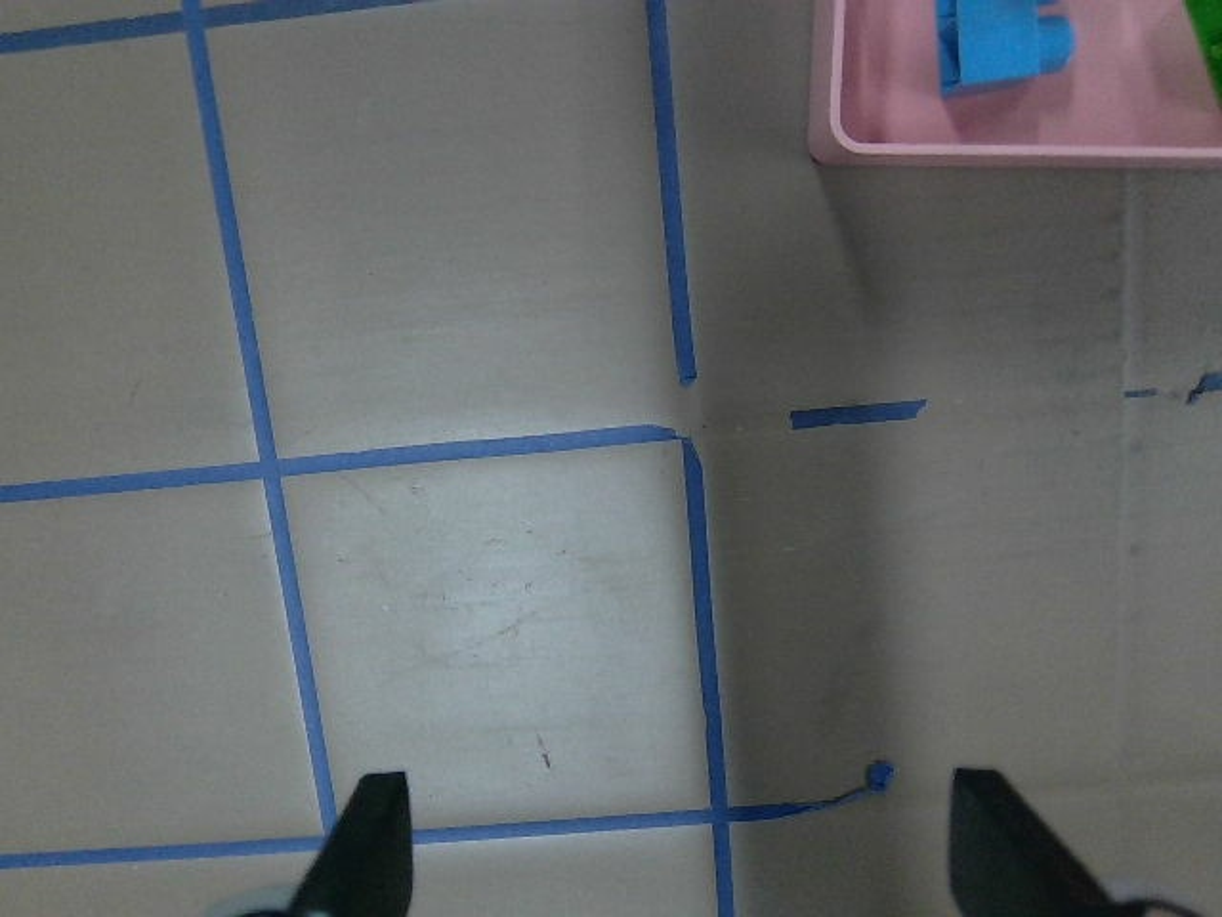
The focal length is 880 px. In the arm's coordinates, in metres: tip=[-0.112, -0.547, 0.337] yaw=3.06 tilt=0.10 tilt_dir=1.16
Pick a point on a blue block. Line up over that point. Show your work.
Blue block: at (995, 42)
Spot straight below the gripper: (657, 442)
Offset right in the picture ≈ 0.161 m
Offset up in the picture ≈ 0.200 m
Picture right, in the arm's axes = (cos(yaw), sin(yaw)) = (cos(3.06), sin(3.06)) = (-0.997, 0.082)
Picture up, in the arm's axes = (-sin(yaw), cos(yaw)) = (-0.082, -0.997)
Move = offset right × picture right + offset up × picture up = 0.161 × (-0.997, 0.082) + 0.200 × (-0.082, -0.997) = (-0.177, -0.186) m
Goal = tip + move = (-0.112, -0.547) + (-0.177, -0.186) = (-0.289, -0.733) m
Length of the move = √((-0.177)² + (-0.186)²) = 0.257 m
Lined up already (within 0.02 m)? 0.257 ≥ 0.02, so no
